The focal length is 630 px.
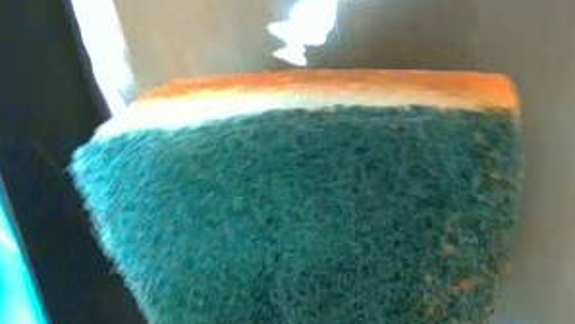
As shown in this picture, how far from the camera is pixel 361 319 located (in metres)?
0.090

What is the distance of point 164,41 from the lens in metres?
0.151

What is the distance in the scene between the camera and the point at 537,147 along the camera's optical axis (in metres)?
0.141

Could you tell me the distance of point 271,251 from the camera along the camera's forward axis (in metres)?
0.095

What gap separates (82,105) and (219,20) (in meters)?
0.037

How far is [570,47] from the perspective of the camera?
0.136 meters

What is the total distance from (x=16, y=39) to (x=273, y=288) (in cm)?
8.5

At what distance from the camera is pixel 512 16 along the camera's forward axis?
0.450 feet

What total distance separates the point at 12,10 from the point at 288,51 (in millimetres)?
59

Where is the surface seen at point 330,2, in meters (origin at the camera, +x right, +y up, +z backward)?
(0.010, 0.036, -0.143)

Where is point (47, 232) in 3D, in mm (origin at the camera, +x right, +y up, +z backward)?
(-52, -16, -142)

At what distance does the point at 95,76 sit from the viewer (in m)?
0.154

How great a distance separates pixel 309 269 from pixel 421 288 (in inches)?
0.66

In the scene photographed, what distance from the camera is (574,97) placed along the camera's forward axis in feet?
0.452

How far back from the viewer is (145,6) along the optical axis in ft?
0.492

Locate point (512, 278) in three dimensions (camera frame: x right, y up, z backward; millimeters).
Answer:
(56, -29, -148)
